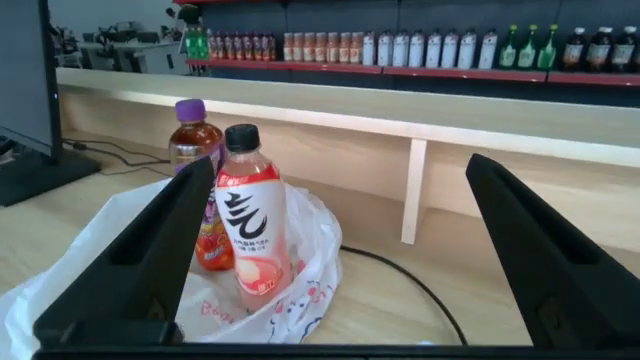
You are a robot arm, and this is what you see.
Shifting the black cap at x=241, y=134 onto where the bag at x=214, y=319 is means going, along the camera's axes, 5 centimeters to the left, 19 centimeters down and 7 centimeters forward.
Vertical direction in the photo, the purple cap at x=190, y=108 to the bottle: down.
